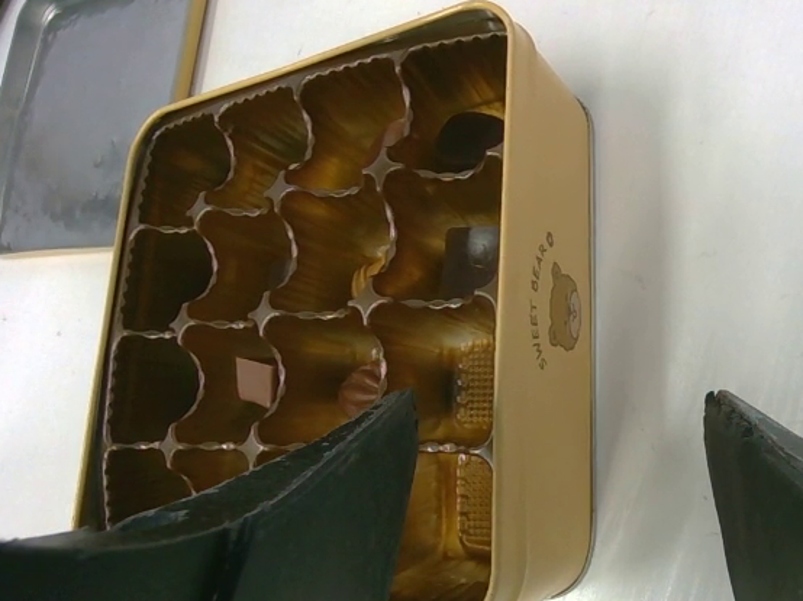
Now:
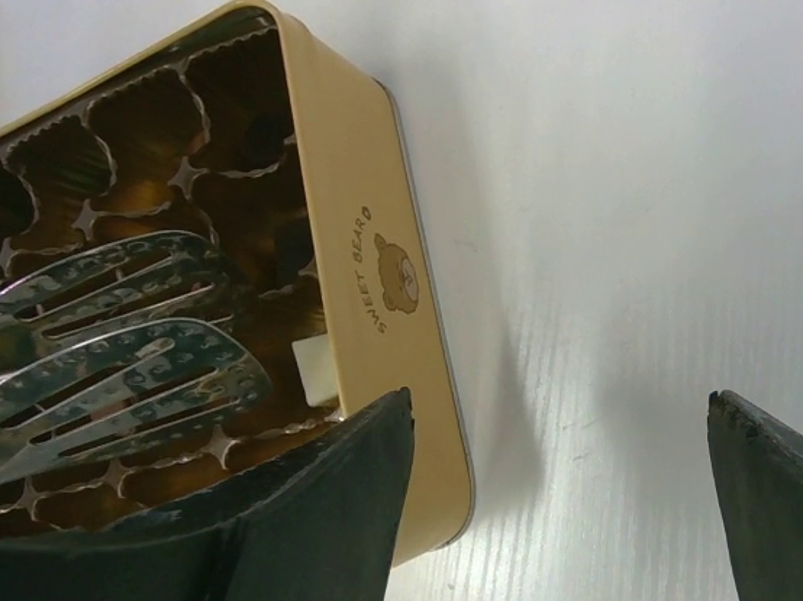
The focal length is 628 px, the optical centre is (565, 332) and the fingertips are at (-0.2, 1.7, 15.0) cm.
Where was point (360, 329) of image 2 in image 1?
[523, 362]
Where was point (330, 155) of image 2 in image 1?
[530, 175]
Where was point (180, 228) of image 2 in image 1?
[361, 215]
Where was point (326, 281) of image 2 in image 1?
[503, 308]
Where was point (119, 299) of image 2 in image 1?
[287, 274]
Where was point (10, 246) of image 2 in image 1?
[204, 200]
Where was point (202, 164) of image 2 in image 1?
[398, 158]
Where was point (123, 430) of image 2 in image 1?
[266, 403]
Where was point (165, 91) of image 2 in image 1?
[376, 79]
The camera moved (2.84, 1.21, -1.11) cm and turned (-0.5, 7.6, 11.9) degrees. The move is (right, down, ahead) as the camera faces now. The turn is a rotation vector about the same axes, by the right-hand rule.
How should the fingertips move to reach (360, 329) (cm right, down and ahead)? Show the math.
Same point in image 1: (523, 362)
Lens distortion: small
Without the rotation = (523, 362) rotated by (0.5, -7.6, -11.9) degrees = (445, 374)
Parallax in x = 445 - 360 = 85 px
Pixels from centre = 445 - 565 = -120 px
Depth = (focal length × move right - pixels from centre × move ahead) / parallax = (628 × 2.84 - (-120) × (-1.11)) / 85 = (1783.52 - 133.2) / 85 = 1650.32 / 85 = 19.4 cm
Right of the camera = (x - centre x) × depth / focal length = (360 - 565) × 19.4 / 628 = -6.3 cm
Down from the camera = (y - centre y) × depth / focal length = (329 - 332) × 19.4 / 628 = -0.1 cm
Offset = (right, down, depth) - fingertips = (-6.3, -0.1, 19.4) - (-0.2, 1.7, 15.0) = (-6.1, -1.8, 4.4) cm
Between the fingers? no
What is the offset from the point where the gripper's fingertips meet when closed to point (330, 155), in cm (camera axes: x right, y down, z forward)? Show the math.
Same point in image 1: (530, 175)
Lens distortion: small
Without the rotation = (530, 175) rotated by (0.5, -7.6, -11.9) degrees = (413, 186)
Parallax in x = 413 - 330 = 83 px
Pixels from centre = 413 - 565 = -152 px
Depth = (focal length × move right - pixels from centre × move ahead) / parallax = (628 × 2.84 - (-152) × (-1.11)) / 83 = (1783.52 - 168.72) / 83 = 1614.8 / 83 = 19.5 cm
Right of the camera = (x - centre x) × depth / focal length = (330 - 565) × 19.5 / 628 = -7.3 cm
Down from the camera = (y - centre y) × depth / focal length = (155 - 332) × 19.5 / 628 = -5.5 cm
Offset = (right, down, depth) - fingertips = (-7.3, -5.5, 19.5) - (-0.2, 1.7, 15.0) = (-7.1, -7.2, 4.5) cm
Between the fingers? no
